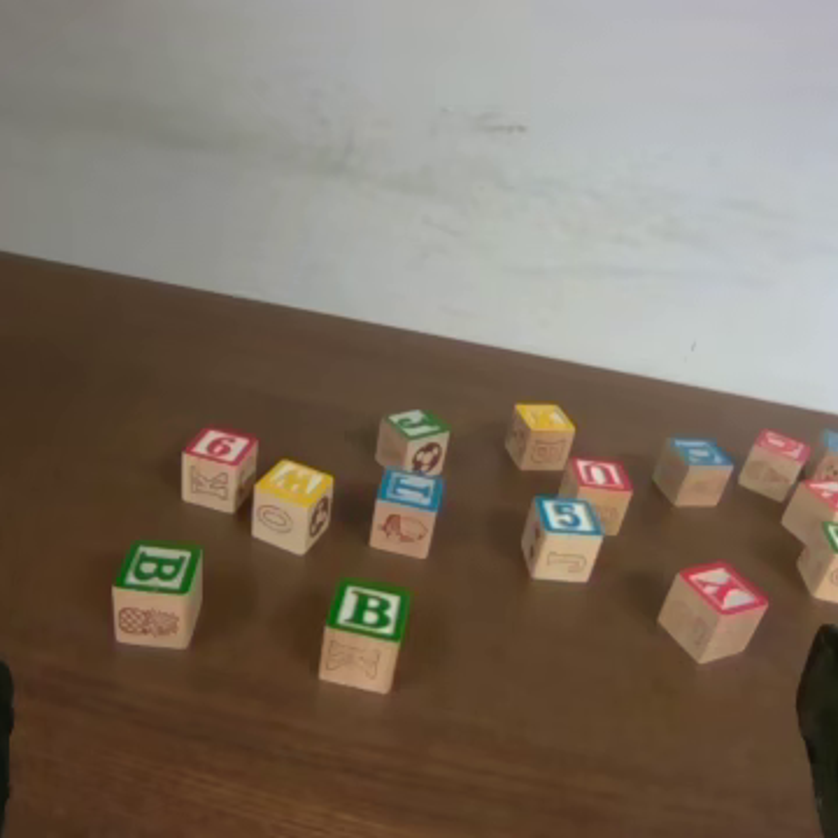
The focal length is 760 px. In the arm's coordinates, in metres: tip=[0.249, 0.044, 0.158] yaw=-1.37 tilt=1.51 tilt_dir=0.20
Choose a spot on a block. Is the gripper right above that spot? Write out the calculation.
Block: at (715, 606)
Where the gripper would land: below the picture
Gap right in the picture ≈ 0.167 m
Gap up in the picture ≈ 0.182 m
Picture right, in the arm's axes = (cos(yaw), sin(yaw)) = (cos(-1.37), sin(-1.37)) = (0.199, -0.980)
Picture up, in the arm's axes = (-sin(yaw), cos(yaw)) = (0.980, 0.199)
Move = gap right · picture right + gap up · picture up = 0.167 · (0.199, -0.980) + 0.182 · (0.980, 0.199) = (0.212, -0.127) m
Goal = tip + move = (0.249, 0.044) + (0.212, -0.127) = (0.461, -0.083) m
Length of the move = √(0.212² + (-0.127)²) = 0.247 m
Lined up (within 0.02 m)? 0.247 ≥ 0.02, so no
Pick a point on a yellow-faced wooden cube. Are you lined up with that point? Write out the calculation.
Yellow-faced wooden cube: at (296, 489)
Where the gripper would land: below the picture
Gap right in the picture ≈ -0.024 m
Gap up in the picture ≈ 0.235 m
Picture right, in the arm's axes = (cos(yaw), sin(yaw)) = (cos(-1.37), sin(-1.37)) = (0.199, -0.980)
Picture up, in the arm's axes = (-sin(yaw), cos(yaw)) = (0.980, 0.199)
Move = gap right · picture right + gap up · picture up = -0.024 · (0.199, -0.980) + 0.235 · (0.980, 0.199) = (0.226, 0.070) m
Goal = tip + move = (0.249, 0.044) + (0.226, 0.070) = (0.475, 0.114) m
Length of the move = √(0.226² + 0.070²) = 0.237 m
Lined up (within 0.02 m)? 0.237 ≥ 0.02, so no
